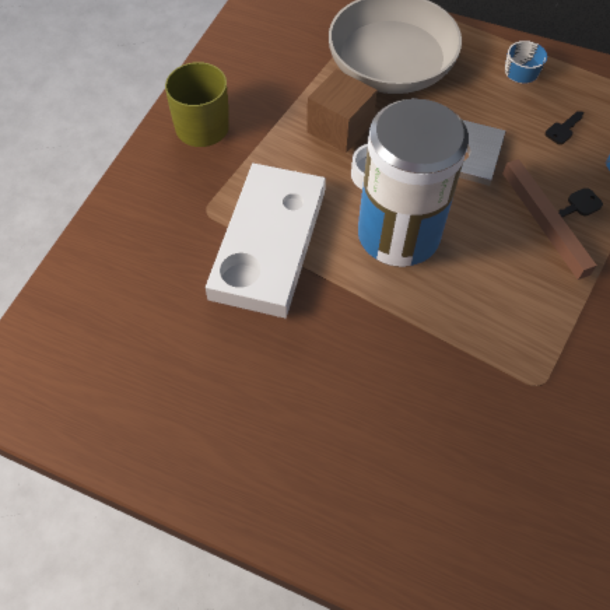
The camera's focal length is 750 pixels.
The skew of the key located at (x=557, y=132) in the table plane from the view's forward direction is 45°.
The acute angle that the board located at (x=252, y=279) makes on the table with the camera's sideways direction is 76°.
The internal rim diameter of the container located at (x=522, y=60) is 32 mm.
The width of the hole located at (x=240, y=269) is 31 mm.
